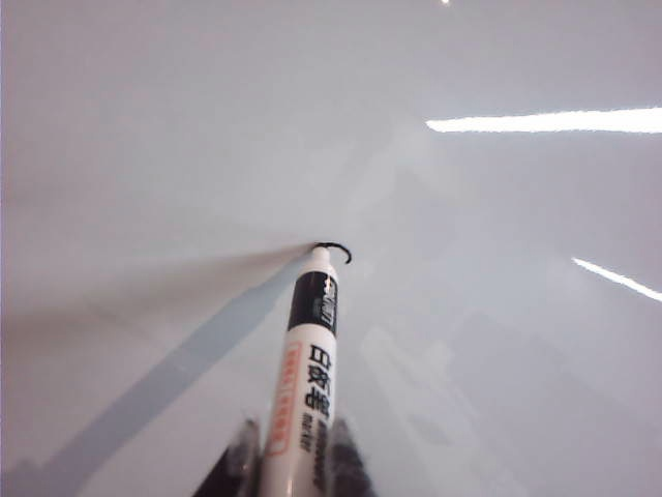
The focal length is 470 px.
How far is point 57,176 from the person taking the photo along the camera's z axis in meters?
0.18

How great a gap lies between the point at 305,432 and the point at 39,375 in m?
0.14

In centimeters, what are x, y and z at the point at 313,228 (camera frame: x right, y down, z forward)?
(-1.0, -0.8, 19.7)

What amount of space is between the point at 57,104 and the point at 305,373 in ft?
0.52

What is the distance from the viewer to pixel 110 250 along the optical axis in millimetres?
187

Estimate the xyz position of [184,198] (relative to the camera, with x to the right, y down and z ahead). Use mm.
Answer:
(-62, -20, 191)

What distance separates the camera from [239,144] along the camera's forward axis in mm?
194

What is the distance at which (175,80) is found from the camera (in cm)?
19.1

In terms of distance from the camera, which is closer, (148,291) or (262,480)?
(262,480)

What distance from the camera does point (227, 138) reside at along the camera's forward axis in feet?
0.63

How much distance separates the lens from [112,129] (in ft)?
0.62

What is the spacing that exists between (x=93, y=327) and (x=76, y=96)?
9.1cm

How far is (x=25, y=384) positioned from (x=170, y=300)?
0.06 meters

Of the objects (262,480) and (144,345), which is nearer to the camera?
(262,480)

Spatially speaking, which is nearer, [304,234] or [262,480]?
[262,480]

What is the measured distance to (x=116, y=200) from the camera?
0.19 metres

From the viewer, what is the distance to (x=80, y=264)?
0.610ft

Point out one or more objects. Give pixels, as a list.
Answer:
- short hooked stroke (345, 251)
- slim white marker pen (310, 361)
